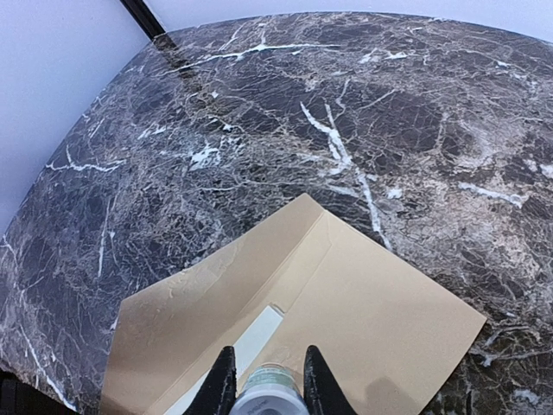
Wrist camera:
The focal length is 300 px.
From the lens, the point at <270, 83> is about 26.5 cm away.
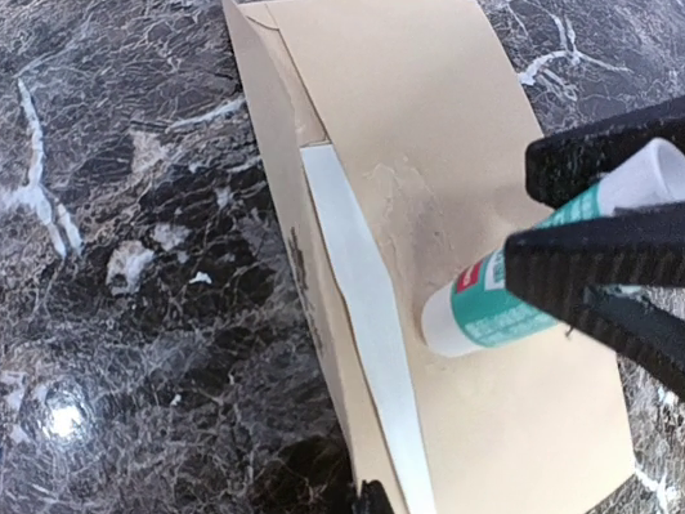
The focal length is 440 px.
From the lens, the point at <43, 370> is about 10.6 cm away.
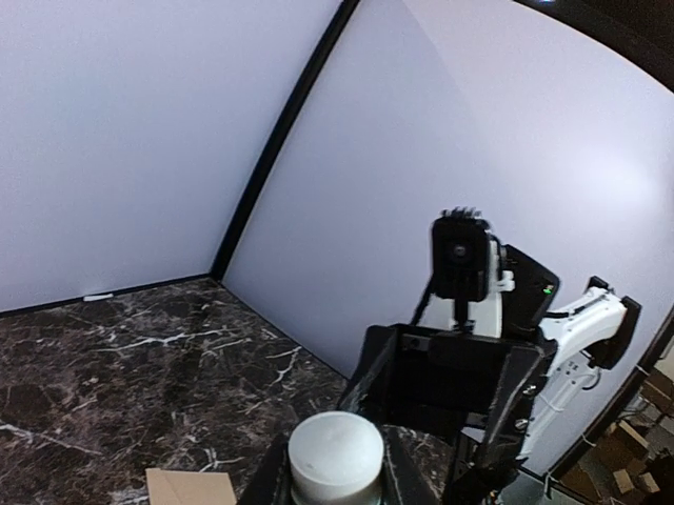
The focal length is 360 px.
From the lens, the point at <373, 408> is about 19.6 cm away.
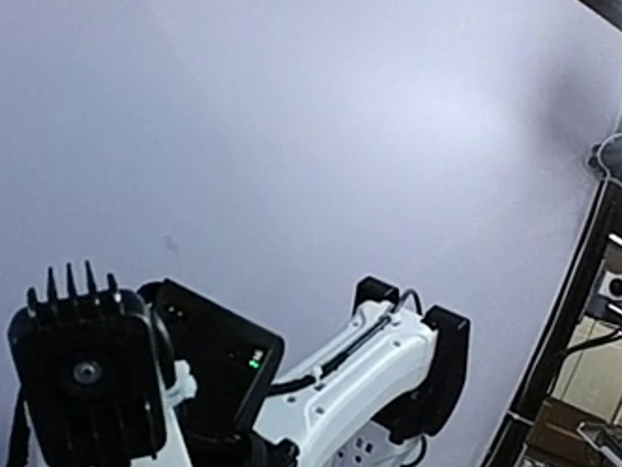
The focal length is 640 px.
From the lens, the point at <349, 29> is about 77.9 cm away.
